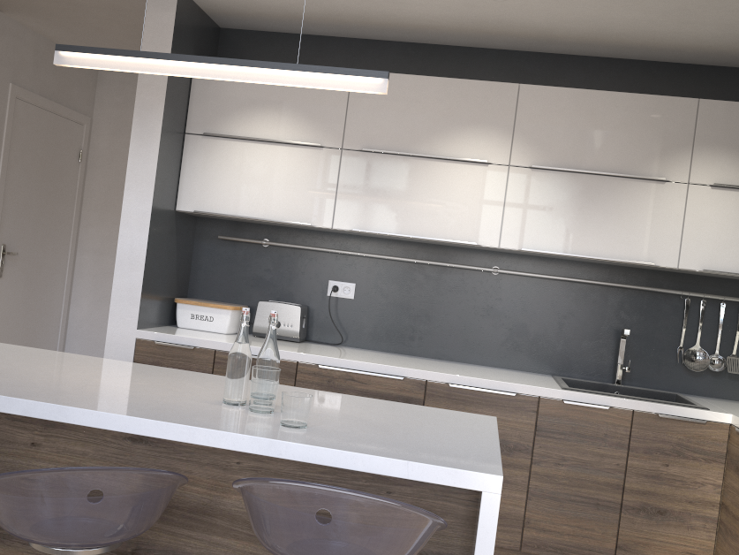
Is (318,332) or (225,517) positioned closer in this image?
(225,517)

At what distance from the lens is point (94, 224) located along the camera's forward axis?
18.7 ft

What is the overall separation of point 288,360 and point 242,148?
44.1 inches

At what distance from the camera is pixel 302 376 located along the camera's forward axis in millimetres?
3610

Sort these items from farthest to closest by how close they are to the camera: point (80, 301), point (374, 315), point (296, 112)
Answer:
point (80, 301)
point (374, 315)
point (296, 112)

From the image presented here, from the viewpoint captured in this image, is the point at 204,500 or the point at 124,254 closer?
the point at 204,500

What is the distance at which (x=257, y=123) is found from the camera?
12.9 feet

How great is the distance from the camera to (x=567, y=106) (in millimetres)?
3733

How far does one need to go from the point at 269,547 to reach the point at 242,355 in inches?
24.7

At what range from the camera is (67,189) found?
18.0 ft

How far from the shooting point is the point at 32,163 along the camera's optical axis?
502 centimetres

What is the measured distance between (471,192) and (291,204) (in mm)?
894

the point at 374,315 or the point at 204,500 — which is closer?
the point at 204,500

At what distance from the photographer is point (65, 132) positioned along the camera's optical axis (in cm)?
536

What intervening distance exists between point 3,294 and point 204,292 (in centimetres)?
150

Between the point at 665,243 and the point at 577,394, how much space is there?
85 cm

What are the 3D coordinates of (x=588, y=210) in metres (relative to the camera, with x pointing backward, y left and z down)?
(-3.71, -1.03, -0.31)

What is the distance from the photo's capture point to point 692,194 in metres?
3.65

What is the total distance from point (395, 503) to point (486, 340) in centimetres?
263

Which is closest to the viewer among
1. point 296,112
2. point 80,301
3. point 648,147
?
point 648,147

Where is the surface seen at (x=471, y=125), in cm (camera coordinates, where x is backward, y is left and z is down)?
(-379, -49, -73)

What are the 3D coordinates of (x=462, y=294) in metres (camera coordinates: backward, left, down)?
(-4.11, -0.49, 0.09)

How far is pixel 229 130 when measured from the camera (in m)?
3.97
